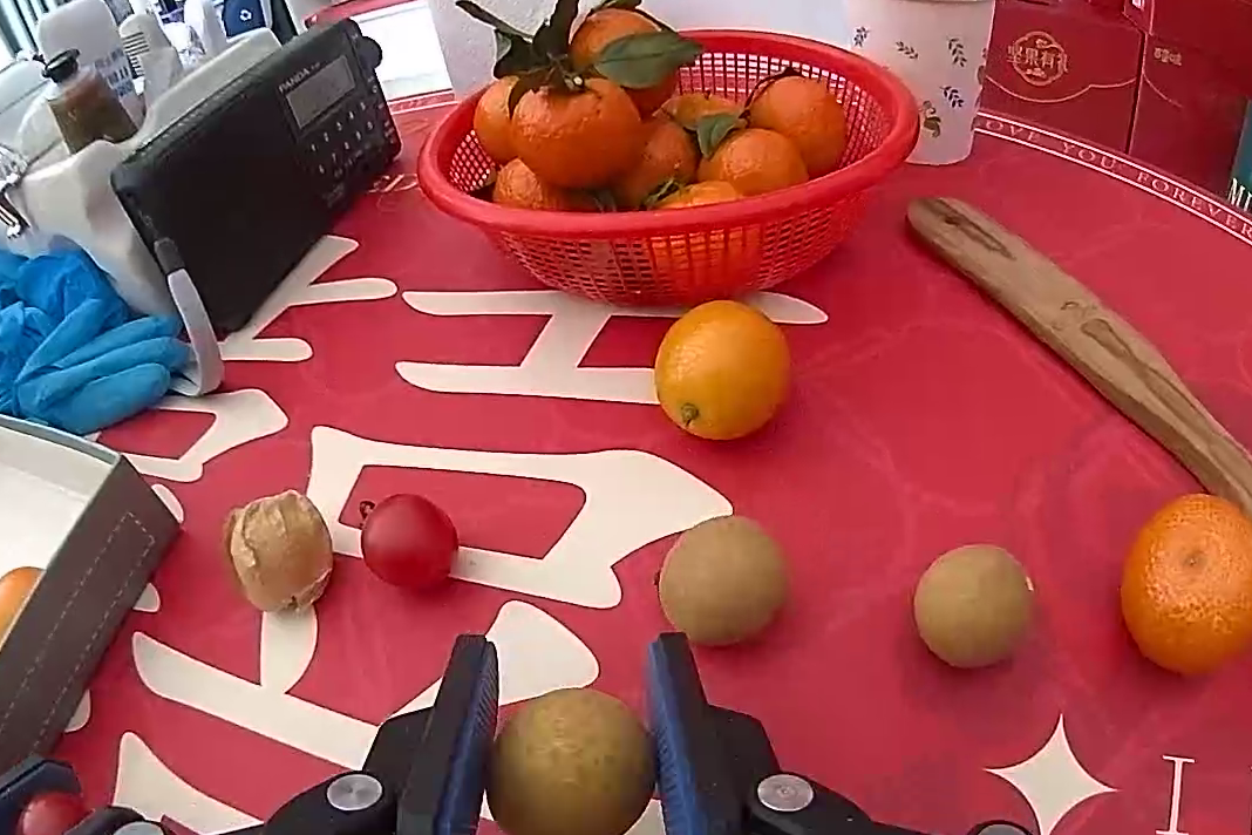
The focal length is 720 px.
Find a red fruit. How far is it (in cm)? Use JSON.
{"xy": [410, 543], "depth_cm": 16.3}
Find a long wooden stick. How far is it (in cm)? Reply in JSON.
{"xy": [1088, 337], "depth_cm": 16.9}
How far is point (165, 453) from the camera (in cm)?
23.4
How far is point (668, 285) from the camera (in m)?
0.202
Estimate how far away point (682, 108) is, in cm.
25.1
